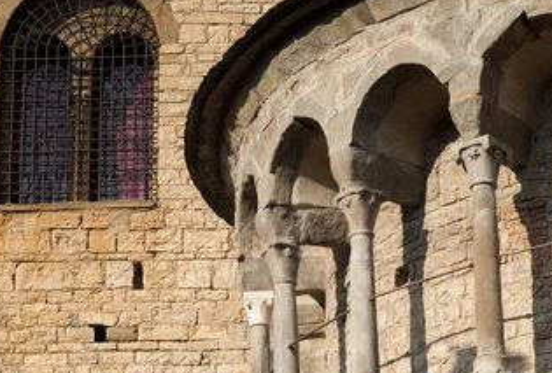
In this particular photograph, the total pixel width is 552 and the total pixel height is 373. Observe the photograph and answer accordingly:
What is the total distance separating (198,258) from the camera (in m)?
22.2

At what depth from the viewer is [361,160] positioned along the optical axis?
1411 centimetres

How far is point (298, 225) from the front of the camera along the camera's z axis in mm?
14905

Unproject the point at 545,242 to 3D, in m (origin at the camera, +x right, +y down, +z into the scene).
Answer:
(1.50, 0.31, 13.49)

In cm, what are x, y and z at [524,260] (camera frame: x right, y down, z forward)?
(139, 41, 1356)

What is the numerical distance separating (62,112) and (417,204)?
31.0 feet

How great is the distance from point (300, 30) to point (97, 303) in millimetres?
7996

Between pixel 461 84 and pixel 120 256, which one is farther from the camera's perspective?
pixel 120 256

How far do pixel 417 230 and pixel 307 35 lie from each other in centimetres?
137

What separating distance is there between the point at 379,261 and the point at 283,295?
2.24 feet

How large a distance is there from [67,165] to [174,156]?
3.94 ft

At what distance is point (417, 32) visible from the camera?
549 inches

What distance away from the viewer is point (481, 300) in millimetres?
13089

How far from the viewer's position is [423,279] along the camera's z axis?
14074 millimetres

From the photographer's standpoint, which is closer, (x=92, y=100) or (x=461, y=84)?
(x=461, y=84)

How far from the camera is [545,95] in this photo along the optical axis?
45.4 ft

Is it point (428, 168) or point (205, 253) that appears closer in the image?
point (428, 168)

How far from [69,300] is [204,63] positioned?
256cm

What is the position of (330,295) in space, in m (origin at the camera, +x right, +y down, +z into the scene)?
(0.34, 0.69, 15.38)

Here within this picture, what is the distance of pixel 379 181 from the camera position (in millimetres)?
14141

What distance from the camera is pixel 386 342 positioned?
47.0ft
